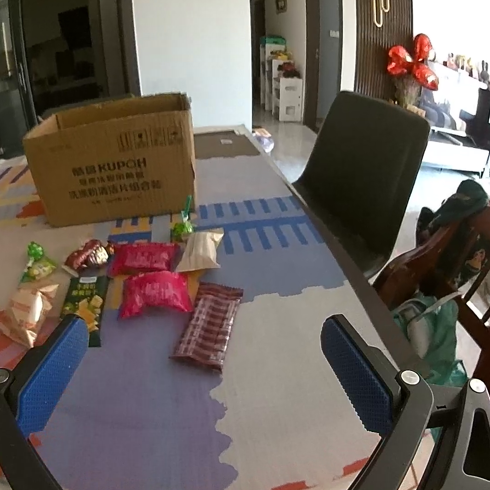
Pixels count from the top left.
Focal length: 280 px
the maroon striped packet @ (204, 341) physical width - 1.5 inches
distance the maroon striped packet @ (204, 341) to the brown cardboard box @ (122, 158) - 9.5 inches
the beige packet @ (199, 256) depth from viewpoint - 11.6 inches
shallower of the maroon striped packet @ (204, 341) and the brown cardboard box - the maroon striped packet
